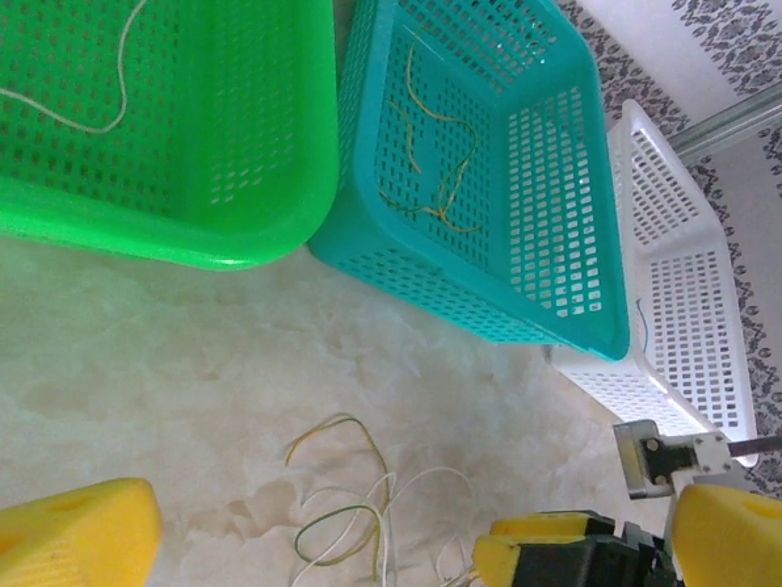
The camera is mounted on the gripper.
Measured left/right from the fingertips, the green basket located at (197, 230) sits 8.1 centimetres to the left.
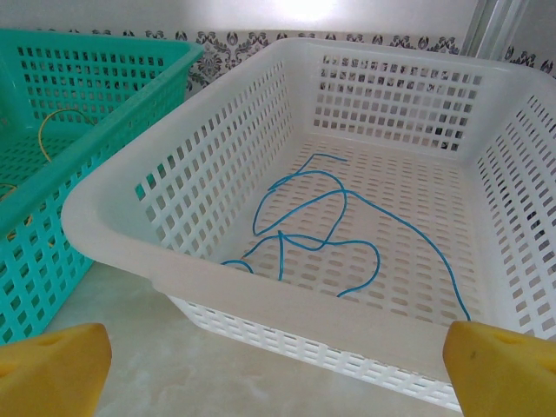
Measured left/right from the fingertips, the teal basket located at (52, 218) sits 11.8 centimetres to the left.
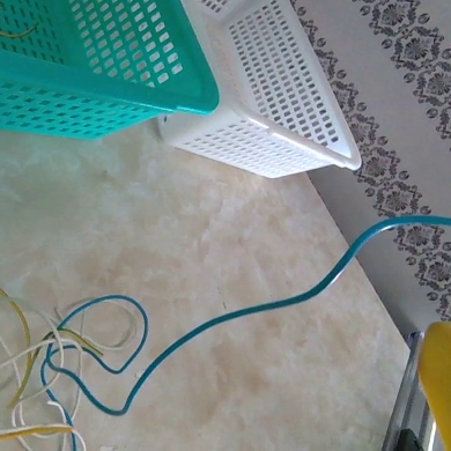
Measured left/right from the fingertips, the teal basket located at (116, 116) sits 5.4 centimetres to the left.
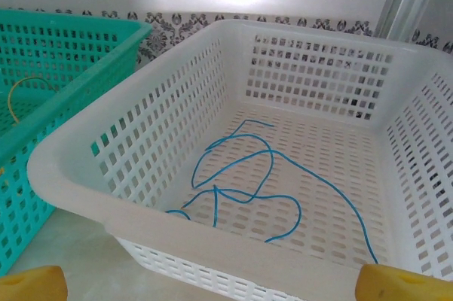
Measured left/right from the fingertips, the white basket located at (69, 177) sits 7.2 centimetres to the left.
